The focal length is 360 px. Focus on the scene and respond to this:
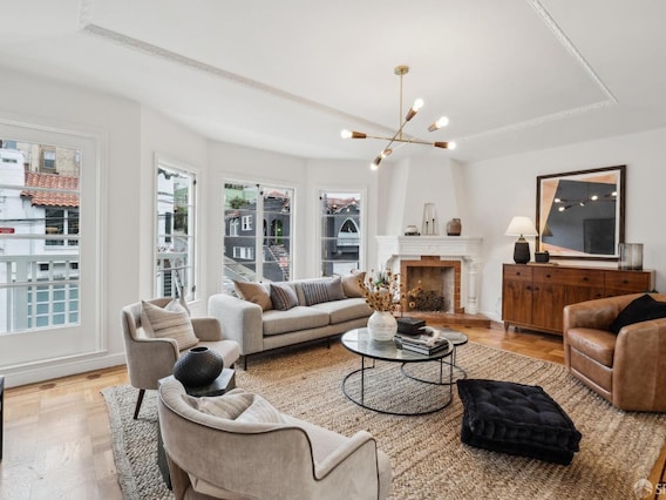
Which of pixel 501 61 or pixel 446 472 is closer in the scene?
pixel 446 472

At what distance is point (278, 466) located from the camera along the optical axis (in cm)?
105

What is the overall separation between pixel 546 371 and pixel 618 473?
1582mm

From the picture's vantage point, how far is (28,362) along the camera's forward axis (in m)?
3.18

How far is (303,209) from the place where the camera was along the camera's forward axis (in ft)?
19.7

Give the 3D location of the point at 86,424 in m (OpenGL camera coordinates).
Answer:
(-1.71, -1.20, -2.50)

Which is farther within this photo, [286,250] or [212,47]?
[286,250]

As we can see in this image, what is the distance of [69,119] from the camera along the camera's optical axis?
331 cm

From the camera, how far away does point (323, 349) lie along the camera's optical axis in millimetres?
4139

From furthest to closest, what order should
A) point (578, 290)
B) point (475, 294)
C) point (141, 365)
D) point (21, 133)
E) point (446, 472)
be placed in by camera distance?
point (475, 294)
point (578, 290)
point (21, 133)
point (141, 365)
point (446, 472)

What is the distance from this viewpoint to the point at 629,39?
2.31 meters

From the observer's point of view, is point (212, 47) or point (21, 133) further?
point (21, 133)

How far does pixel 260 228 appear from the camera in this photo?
5.62 m

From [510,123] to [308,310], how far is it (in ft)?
10.4

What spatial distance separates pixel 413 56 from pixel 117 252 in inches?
127

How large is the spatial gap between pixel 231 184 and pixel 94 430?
3.67 metres

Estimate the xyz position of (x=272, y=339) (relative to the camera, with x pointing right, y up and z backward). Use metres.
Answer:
(-0.61, -0.91, -3.65)

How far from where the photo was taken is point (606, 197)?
14.6 feet

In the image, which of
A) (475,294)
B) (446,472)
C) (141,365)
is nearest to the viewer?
(446,472)

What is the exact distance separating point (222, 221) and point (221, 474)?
443 centimetres

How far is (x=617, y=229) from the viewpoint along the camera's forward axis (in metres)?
4.36

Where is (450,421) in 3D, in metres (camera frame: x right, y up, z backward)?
(0.83, -1.21, -2.52)

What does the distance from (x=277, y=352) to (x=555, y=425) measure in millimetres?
2719
